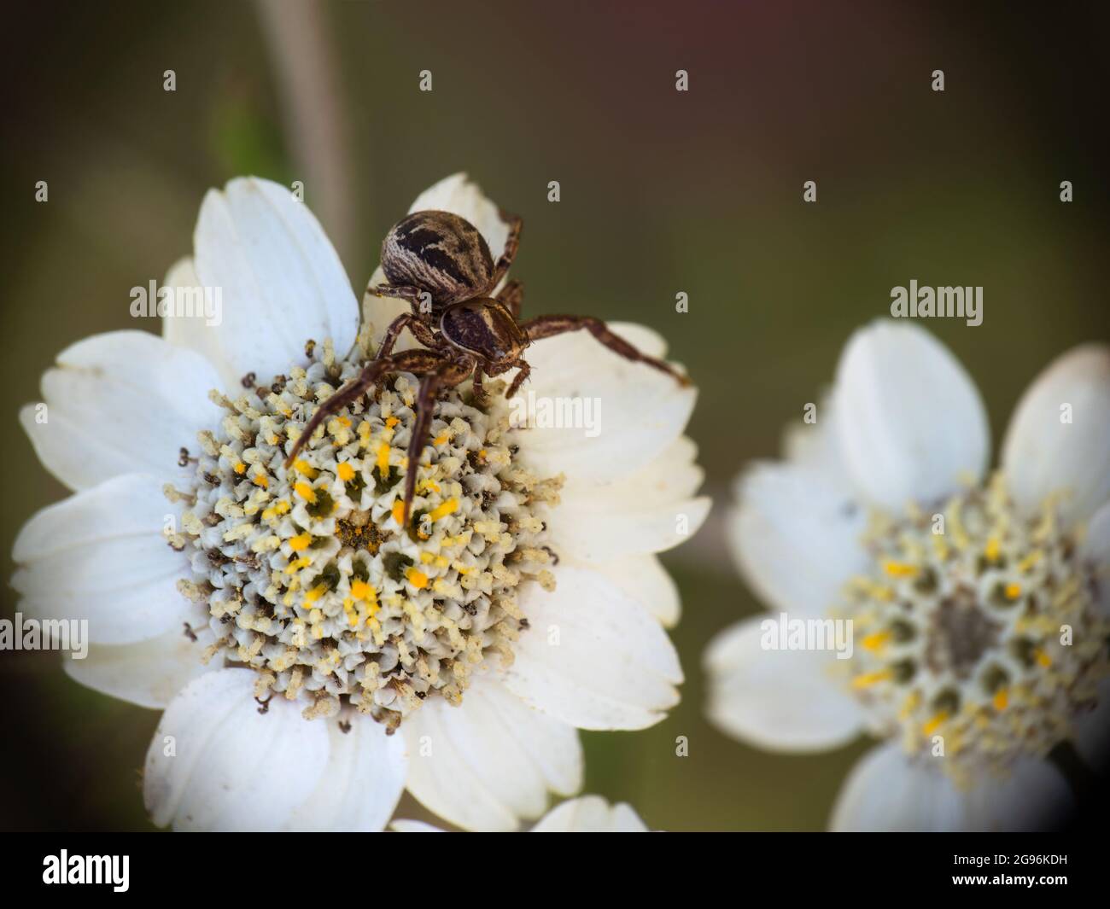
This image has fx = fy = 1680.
To fit around the white flower at pixel (334, 557), the fingers should spread 15 mm.
The distance from the camera to the spider at pixel (455, 324) comes out to 37 mm.
The flower center at pixel (352, 546) appears at a camera distance of 36 mm.
